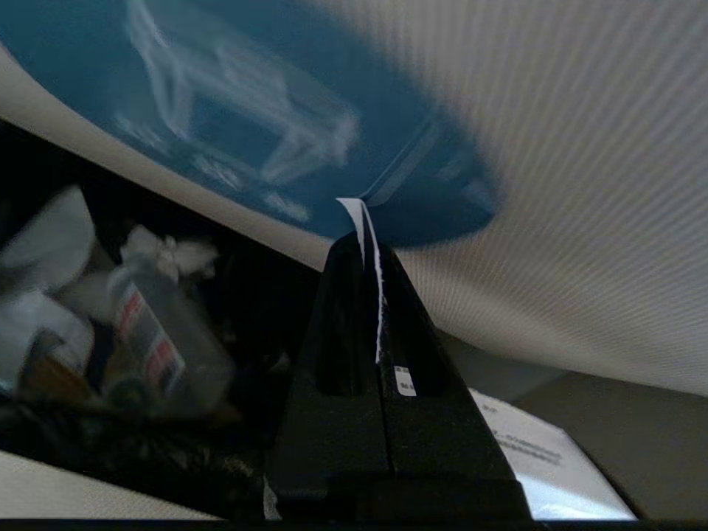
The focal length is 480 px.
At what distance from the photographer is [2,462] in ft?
0.404

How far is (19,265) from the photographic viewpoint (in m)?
0.322

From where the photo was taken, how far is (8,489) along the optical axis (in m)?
0.122

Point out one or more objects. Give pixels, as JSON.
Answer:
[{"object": "white paper strip", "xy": [358, 209]}, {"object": "bottle", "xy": [157, 347]}]

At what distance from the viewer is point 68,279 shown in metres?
0.342

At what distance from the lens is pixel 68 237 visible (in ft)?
1.124

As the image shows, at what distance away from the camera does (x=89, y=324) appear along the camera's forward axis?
1.118ft

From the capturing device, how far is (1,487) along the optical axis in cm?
12.1
